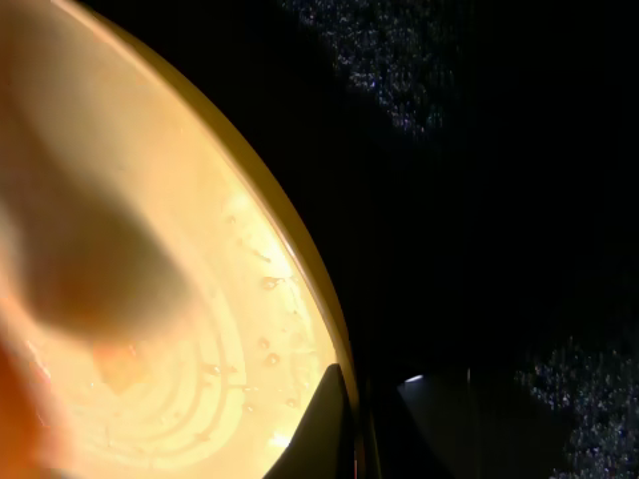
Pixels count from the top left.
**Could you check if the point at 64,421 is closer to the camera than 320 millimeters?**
Yep.

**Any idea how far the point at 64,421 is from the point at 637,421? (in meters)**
0.159 meters.

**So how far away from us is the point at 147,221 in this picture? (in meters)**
0.102 meters.

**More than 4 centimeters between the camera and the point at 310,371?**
Yep.

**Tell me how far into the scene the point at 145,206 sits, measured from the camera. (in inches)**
3.9 inches.

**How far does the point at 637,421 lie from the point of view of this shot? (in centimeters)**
8.2 centimeters.

